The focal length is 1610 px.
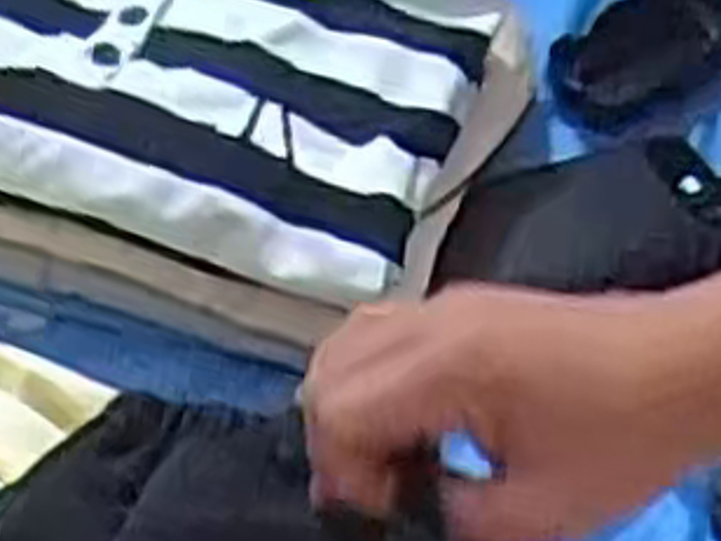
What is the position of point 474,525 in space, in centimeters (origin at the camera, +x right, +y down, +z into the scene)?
(3.1, 7.1, 45.9)

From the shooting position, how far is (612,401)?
1.464ft

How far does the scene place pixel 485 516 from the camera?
458 millimetres

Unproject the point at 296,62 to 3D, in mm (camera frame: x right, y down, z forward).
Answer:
(-27, -89, 687)

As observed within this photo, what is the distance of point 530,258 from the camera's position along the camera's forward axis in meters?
0.74

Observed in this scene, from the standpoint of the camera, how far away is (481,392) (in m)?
0.43

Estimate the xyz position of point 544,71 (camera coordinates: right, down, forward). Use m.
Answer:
(0.086, -0.094, 0.781)

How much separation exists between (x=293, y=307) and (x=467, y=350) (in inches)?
8.36

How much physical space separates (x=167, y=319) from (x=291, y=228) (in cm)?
7.4

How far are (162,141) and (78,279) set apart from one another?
69 mm

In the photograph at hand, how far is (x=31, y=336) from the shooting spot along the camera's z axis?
679mm

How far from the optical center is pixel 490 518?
1.502ft

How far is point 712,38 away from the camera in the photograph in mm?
844

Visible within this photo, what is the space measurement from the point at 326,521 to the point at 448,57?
0.30m

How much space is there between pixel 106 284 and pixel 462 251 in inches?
6.43

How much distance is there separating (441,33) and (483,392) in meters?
0.32

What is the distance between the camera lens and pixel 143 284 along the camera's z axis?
646 millimetres

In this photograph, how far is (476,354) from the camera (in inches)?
17.00
